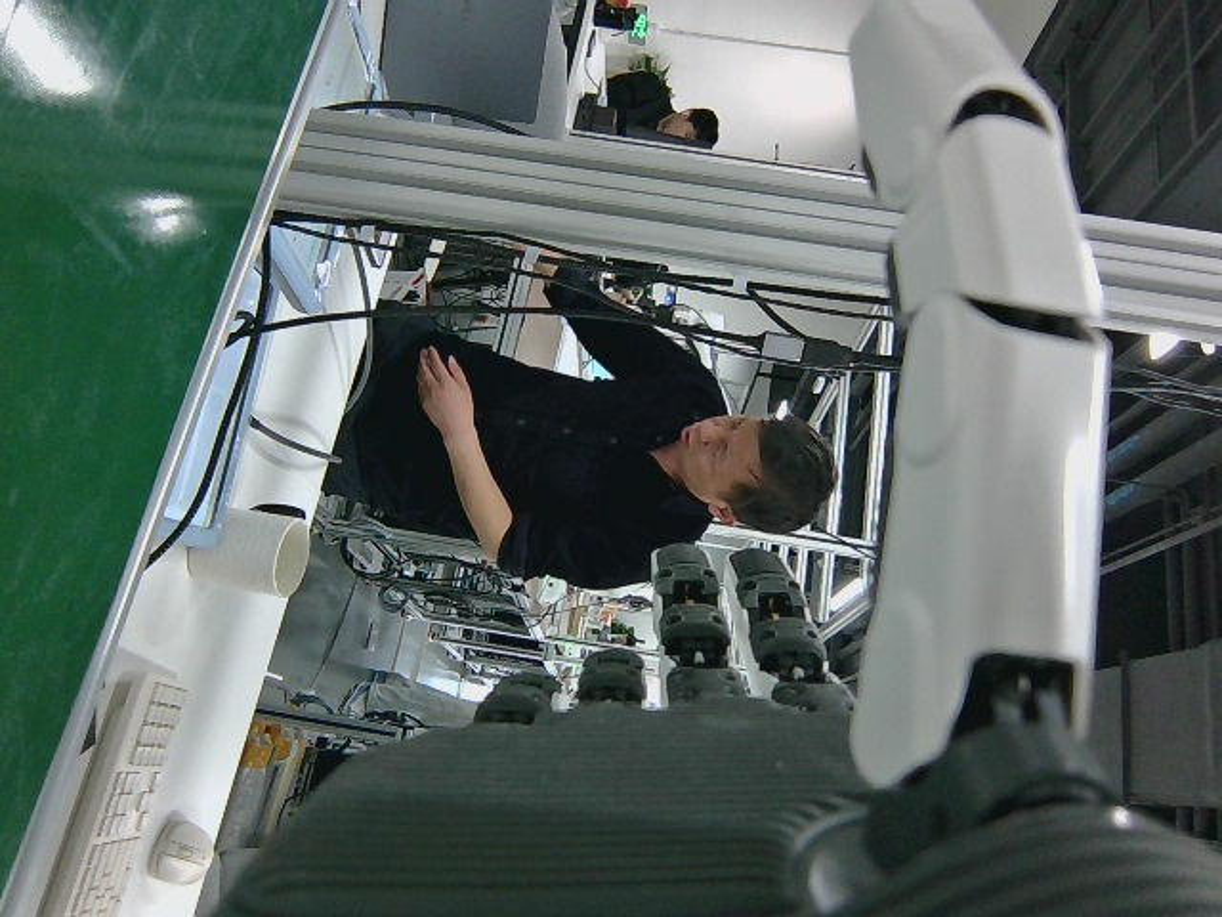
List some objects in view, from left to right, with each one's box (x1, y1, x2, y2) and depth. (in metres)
- white keyboard: [40, 672, 187, 917]; 0.788 m
- white computer mouse: [151, 820, 214, 885]; 0.947 m
- white paper roll: [187, 508, 309, 598]; 0.903 m
- gray monitor: [382, 0, 552, 122]; 1.179 m

